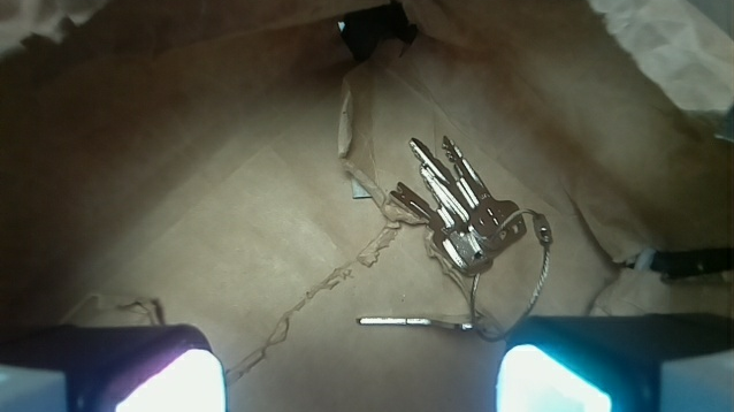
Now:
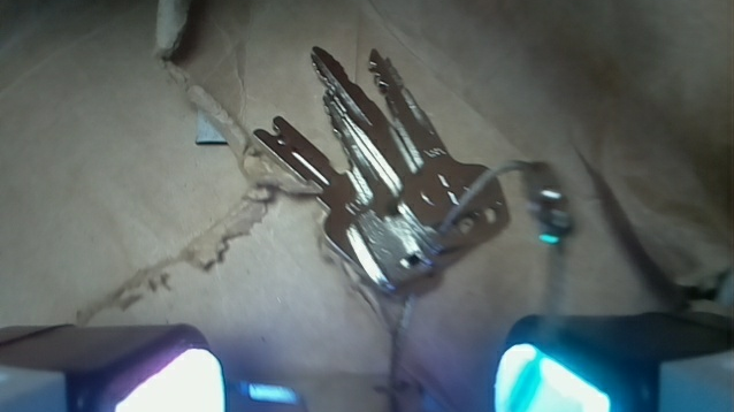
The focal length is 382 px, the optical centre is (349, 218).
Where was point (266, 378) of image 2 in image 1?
[407, 319]
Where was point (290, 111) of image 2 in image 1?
[402, 176]
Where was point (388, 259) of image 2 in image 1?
[466, 255]
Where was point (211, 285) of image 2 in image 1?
[373, 274]
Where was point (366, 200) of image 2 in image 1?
[450, 225]
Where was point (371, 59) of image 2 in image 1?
[443, 142]
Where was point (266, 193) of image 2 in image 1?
[398, 224]
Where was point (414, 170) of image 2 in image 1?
[474, 207]
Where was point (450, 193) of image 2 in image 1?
[494, 219]
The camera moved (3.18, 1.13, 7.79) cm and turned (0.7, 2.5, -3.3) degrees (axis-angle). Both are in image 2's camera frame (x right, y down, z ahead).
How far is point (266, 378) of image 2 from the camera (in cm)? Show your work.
Match in image 1: (407, 319)
Lens distortion: small
Without the rotation = (407, 319) rotated by (-0.7, -2.5, 3.3) degrees = (384, 326)
Disparity in x = 384 − 266 = 118 px
Pixels from centre = 384 − 349 = 35 px
Depth = (focal length × move right − pixels from centre × move ahead) ÷ disparity = (382 × 3.18 − 35 × 7.79) ÷ 118 = (1214.76 − 272.65) ÷ 118 = 942.11 ÷ 118 = 8.0 cm
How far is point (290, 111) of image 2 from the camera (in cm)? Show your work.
Match in image 1: (402, 176)
Lens distortion: small
Without the rotation = (402, 176) rotated by (-0.7, -2.5, 3.3) degrees = (387, 184)
Disparity in x = 387 − 290 = 97 px
Pixels from centre = 387 − 349 = 38 px
Depth = (focal length × move right − pixels from centre × move ahead) ÷ disparity = (382 × 3.18 − 38 × 7.79) ÷ 97 = (1214.76 − 296.02) ÷ 97 = 918.74 ÷ 97 = 9.5 cm
